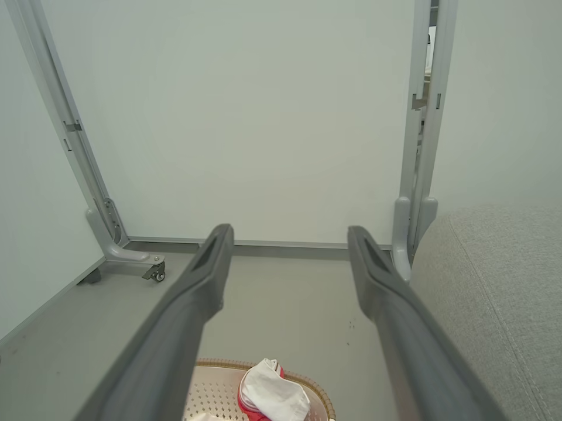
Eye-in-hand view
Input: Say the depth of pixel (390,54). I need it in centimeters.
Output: 64.5 centimeters.
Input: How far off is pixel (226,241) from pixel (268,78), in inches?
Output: 27.9 inches.
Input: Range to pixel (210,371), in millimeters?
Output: 483 millimeters.
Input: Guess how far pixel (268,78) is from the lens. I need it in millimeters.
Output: 718 millimeters.
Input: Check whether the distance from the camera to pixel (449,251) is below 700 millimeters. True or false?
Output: True.
